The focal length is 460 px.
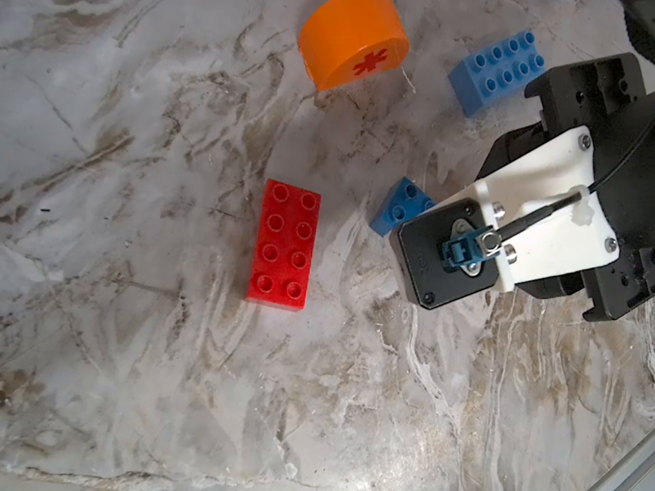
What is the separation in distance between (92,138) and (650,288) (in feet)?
0.941

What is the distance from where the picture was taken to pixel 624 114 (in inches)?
7.35

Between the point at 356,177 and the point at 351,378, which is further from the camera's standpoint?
the point at 356,177

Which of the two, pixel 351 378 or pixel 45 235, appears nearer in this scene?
pixel 45 235

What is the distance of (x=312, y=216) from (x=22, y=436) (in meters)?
0.178

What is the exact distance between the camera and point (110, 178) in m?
0.266

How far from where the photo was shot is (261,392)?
0.262m

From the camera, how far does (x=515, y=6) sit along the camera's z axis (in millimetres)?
376

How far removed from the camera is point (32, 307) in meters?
0.241

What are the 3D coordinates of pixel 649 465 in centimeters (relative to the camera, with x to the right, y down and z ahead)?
(26.0, 16.5, 33.2)

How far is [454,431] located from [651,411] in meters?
0.187

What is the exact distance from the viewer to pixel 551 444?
0.309m

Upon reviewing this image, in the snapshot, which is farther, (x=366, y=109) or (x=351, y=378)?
(x=366, y=109)

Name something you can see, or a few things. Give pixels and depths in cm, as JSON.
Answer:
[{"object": "dome", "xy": [352, 36], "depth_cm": 28.8}]

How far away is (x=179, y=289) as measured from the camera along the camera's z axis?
0.861 ft

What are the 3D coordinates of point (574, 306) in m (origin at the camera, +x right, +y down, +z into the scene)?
(0.190, 0.045, 0.339)

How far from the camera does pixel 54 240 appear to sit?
0.251 m

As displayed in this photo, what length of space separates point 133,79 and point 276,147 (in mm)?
81
